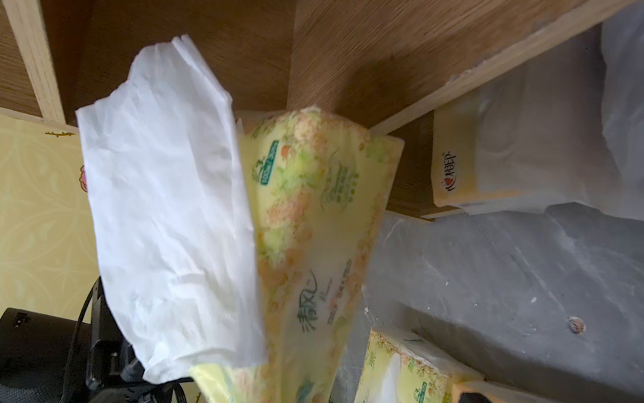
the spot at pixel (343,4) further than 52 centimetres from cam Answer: No
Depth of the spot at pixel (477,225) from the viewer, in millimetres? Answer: About 314 millimetres from the camera.
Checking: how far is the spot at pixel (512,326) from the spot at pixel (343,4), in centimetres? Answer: Straight line: 24.7 centimetres.
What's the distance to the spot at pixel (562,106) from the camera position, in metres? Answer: It's roughly 0.205 metres from the lens.
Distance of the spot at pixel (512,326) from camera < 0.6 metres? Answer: Yes
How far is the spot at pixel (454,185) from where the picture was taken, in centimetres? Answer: 25.6 centimetres or so.
